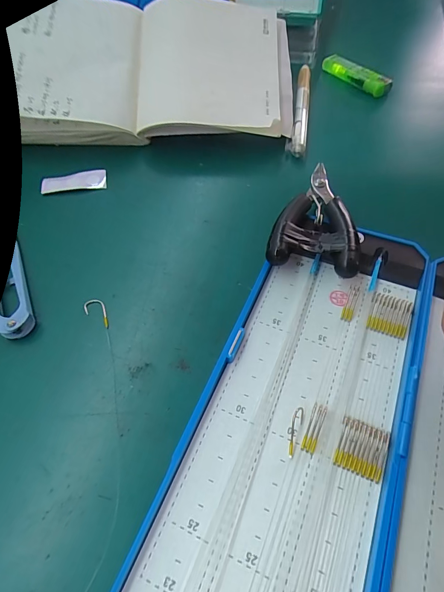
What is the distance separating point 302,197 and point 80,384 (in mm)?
171

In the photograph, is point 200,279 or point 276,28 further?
point 276,28

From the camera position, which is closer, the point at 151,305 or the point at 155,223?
the point at 151,305

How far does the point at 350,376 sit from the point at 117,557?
12.8 centimetres

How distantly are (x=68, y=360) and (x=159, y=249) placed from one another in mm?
87

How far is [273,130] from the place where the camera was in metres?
0.260

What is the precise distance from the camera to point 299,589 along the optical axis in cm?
12.5

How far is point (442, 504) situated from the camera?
0.139m

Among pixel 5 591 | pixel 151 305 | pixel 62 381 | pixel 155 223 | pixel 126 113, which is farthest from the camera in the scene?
pixel 126 113

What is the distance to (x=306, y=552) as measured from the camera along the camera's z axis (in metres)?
0.131

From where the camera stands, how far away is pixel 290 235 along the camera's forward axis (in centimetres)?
19.6

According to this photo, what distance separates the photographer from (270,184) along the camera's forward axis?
26.7cm

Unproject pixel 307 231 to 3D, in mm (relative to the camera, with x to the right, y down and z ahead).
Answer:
(51, -39, 201)

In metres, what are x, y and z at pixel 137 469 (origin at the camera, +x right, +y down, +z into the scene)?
(-0.038, 0.078, 0.152)

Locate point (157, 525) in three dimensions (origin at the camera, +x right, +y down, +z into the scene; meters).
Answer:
(-0.026, 0.094, 0.138)

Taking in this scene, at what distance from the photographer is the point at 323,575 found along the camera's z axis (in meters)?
0.127

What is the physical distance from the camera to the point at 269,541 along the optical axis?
134mm

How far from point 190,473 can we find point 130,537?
0.108 feet

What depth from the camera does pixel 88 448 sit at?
15.8cm

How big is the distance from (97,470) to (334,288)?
155mm

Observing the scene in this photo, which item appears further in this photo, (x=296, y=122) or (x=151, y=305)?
(x=296, y=122)

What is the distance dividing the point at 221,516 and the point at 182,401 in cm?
5.2

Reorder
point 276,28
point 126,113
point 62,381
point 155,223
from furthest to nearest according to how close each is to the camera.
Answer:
1. point 276,28
2. point 126,113
3. point 155,223
4. point 62,381
